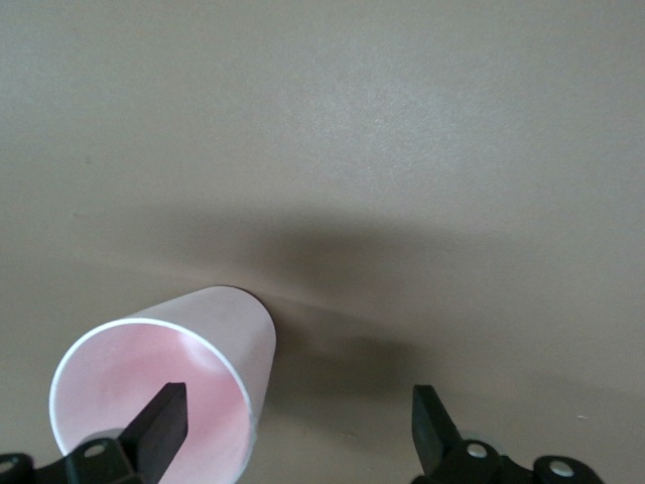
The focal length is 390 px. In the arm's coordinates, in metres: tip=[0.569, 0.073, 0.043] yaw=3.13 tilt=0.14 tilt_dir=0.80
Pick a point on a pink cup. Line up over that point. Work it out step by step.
Pink cup: pixel (149, 365)
Spot straight below the gripper: (316, 340)
Error right in the image ≈ -0.080 m
Error up in the image ≈ -0.002 m
Image right, in the arm's axes = (cos(yaw), sin(yaw)) = (cos(3.13), sin(3.13)) = (-1.000, 0.012)
Image up, in the arm's axes = (-sin(yaw), cos(yaw)) = (-0.012, -1.000)
Move = error right × image right + error up × image up = -0.080 × (-1.000, 0.012) + (-0.002) × (-0.012, -1.000) = (0.080, 0.001) m
Goal = tip + move = (0.569, 0.073) + (0.080, 0.001) = (0.649, 0.074) m
Length of the move = √(0.080² + 0.001²) = 0.080 m
Lined up to begin with (within 0.02 m)? 0.080 ≥ 0.02, so no
